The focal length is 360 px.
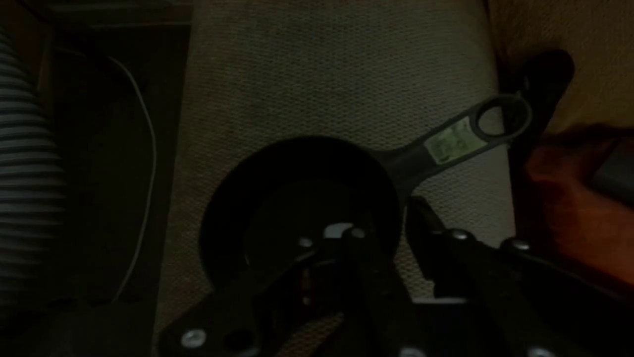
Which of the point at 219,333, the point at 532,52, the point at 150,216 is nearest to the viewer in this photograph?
the point at 219,333

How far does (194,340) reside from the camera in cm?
8.0

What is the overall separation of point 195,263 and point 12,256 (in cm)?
27.5

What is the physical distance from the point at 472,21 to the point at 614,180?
18.5 cm

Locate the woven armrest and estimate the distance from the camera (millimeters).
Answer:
(342, 74), 225 millimeters

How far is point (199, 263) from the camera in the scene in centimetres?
21.8

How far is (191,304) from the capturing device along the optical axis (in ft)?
0.711

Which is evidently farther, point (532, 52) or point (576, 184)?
point (576, 184)

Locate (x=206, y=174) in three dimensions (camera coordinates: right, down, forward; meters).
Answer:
(-0.072, -0.004, 0.232)

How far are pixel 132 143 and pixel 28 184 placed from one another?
0.563m

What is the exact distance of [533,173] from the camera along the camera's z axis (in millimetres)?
363

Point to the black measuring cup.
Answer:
[297, 193]

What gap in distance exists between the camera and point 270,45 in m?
0.234

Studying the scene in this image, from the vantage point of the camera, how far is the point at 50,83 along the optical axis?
25.64 inches

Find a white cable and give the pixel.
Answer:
(153,167)

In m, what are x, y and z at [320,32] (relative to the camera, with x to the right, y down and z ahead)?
(0.001, -0.094, 0.232)

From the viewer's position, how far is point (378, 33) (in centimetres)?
23.3

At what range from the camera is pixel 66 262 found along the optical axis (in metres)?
0.849

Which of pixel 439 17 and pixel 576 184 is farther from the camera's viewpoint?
pixel 576 184

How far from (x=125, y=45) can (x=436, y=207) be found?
3.349ft
